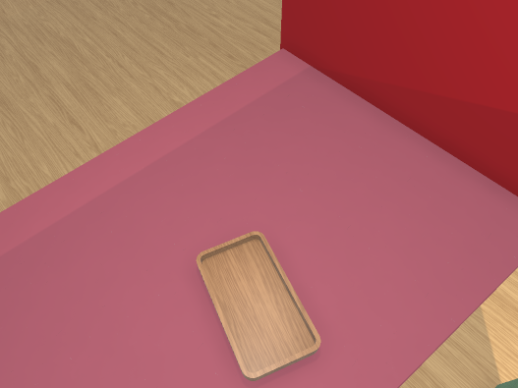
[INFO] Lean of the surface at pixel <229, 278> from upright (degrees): 90°
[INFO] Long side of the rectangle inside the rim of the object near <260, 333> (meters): 0.24 meters
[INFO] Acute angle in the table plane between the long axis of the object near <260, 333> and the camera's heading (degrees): 24°
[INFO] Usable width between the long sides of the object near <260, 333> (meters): 0.13 meters
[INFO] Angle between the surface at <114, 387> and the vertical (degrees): 90°
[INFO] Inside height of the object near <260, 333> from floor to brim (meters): 0.02 meters
